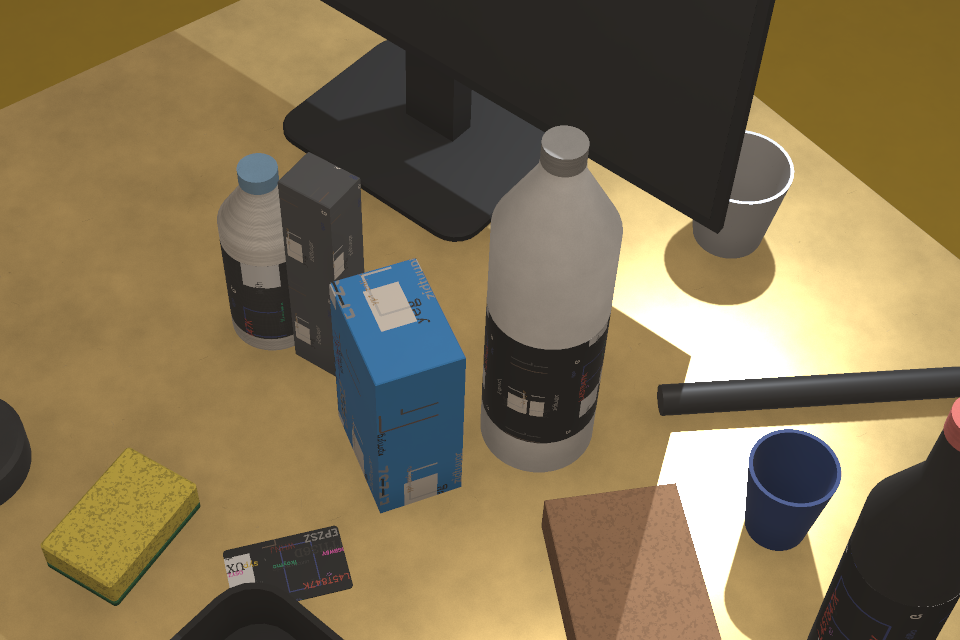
Find the distance between the bottle near (256, 256) and the camera.
(A) 222.0 centimeters
(B) 115.9 centimeters
(C) 60.5 centimeters
B

Find the distance between the box near (398, 383) and the camera.
(A) 51.9 centimeters
(B) 207.9 centimeters
(C) 25.9 centimeters
(D) 103.8 centimeters
D

Find the distance between the monitor near (549, 72) and the camera.
(A) 32.8 centimeters
(B) 63.3 centimeters
(C) 17.0 centimeters
(D) 122.4 centimeters
D

Find the distance between the spot at (662, 114) and the camera.
(A) 58.0 centimeters
(B) 116.7 centimeters
(C) 28.9 centimeters
(D) 14.4 centimeters
B

Find the distance between the spot at (518, 30) and the camera.
(A) 70.5 centimeters
(B) 121.7 centimeters
B

